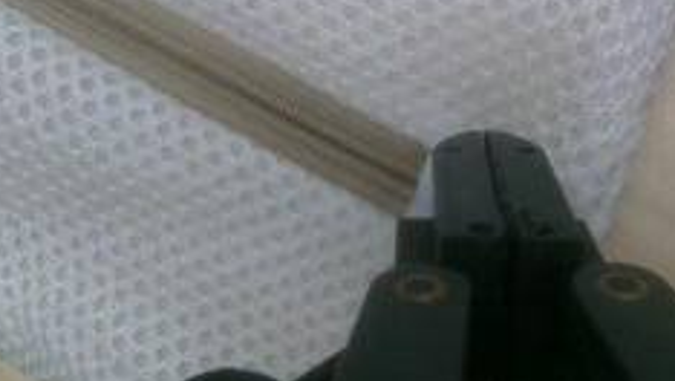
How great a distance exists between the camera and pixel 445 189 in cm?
8.3

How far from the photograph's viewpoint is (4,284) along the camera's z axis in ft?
0.498

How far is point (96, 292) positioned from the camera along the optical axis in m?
0.146

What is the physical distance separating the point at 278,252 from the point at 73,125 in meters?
0.052

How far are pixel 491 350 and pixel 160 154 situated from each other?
0.089 m

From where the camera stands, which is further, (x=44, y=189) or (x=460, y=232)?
(x=44, y=189)

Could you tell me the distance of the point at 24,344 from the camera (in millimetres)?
151

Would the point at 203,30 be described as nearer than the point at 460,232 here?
No

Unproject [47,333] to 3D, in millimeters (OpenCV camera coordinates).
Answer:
(-62, 31, 149)

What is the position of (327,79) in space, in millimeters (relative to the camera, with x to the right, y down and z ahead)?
(-2, -23, 132)

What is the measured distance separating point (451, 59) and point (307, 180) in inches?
1.53

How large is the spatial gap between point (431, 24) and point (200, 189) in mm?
59

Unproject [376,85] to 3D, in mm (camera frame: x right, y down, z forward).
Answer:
(8, -21, 126)

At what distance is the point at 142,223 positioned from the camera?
0.145 meters

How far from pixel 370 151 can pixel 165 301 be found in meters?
0.057

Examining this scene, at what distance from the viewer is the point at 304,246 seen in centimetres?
13.4

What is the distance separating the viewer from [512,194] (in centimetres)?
8.1

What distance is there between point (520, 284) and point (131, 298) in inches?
3.85

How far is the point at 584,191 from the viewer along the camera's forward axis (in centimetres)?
11.4

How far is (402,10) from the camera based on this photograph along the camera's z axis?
0.401 feet
